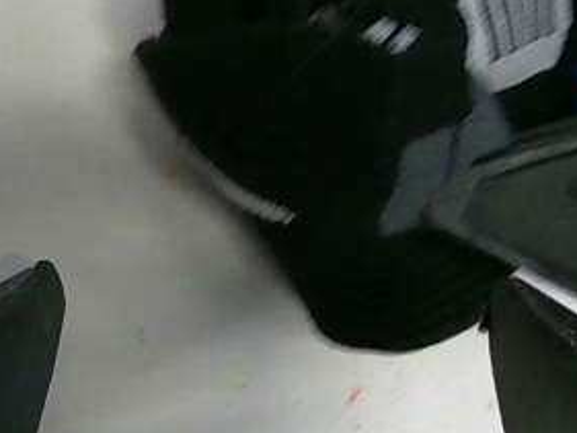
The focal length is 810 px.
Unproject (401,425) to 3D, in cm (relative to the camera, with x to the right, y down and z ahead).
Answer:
(3.6, 6.7, 25.7)

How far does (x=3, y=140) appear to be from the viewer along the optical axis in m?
0.163

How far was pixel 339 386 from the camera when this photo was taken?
0.236 meters

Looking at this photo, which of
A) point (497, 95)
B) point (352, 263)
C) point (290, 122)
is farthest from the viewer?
point (497, 95)

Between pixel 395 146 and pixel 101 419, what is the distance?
9.2 centimetres

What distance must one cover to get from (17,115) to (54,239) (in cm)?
2.7

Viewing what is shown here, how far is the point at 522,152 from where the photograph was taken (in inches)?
7.34

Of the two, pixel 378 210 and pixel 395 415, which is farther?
pixel 395 415

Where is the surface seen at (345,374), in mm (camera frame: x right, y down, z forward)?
(17, 46, 237)

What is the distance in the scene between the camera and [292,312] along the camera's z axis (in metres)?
0.220

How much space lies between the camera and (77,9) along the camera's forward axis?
170 mm

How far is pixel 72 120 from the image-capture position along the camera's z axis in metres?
0.172

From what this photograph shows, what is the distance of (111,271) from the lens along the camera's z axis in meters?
0.183

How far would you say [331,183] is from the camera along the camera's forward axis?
6.56 inches

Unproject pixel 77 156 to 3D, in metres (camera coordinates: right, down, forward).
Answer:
(-0.046, -0.013, 0.174)

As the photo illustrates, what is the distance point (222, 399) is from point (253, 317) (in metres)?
0.022

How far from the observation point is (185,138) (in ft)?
0.564

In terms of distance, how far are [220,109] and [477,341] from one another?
0.154 metres

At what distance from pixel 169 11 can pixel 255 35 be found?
23 millimetres

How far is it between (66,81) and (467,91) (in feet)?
0.278

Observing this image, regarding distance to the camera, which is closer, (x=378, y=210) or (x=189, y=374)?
(x=378, y=210)

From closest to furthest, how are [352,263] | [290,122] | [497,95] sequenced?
[290,122]
[352,263]
[497,95]

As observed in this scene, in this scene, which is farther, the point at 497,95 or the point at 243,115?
the point at 497,95
